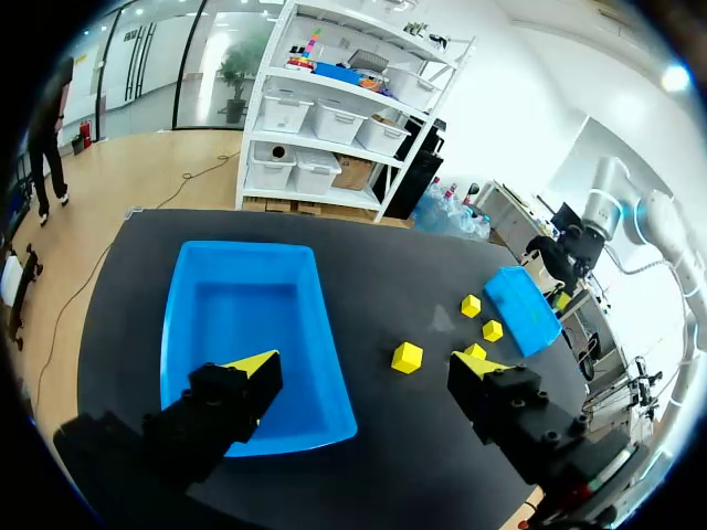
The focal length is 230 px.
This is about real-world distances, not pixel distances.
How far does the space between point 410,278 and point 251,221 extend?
315 millimetres

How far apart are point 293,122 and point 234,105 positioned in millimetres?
1645

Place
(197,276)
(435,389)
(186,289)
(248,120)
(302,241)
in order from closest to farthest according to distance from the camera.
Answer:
(186,289) → (197,276) → (435,389) → (302,241) → (248,120)

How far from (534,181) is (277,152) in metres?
3.506

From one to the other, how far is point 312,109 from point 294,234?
1367 millimetres

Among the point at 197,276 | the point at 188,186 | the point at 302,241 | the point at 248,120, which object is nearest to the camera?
the point at 197,276

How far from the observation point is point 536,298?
0.529m

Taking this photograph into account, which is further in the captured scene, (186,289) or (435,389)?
(435,389)

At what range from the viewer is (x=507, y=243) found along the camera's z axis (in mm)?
2719

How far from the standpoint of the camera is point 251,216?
1.254 ft

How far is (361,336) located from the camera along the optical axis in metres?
0.318

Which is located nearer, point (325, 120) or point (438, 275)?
point (438, 275)

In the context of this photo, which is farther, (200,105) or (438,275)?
(200,105)

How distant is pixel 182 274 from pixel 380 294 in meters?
0.296

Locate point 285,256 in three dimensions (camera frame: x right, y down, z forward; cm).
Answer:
(-9.9, -1.7, 28.2)

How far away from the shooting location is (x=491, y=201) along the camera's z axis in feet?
9.255

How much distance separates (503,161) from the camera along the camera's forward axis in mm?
2301

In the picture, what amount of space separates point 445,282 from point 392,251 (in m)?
0.135

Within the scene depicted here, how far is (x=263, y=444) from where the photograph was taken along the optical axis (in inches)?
5.12

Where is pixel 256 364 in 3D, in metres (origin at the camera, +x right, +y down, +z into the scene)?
(-0.045, 0.039, 0.084)

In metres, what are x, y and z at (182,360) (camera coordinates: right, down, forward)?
(-0.191, 0.095, 0.176)

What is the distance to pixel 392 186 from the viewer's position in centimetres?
168.3

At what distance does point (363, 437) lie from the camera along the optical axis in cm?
22.1
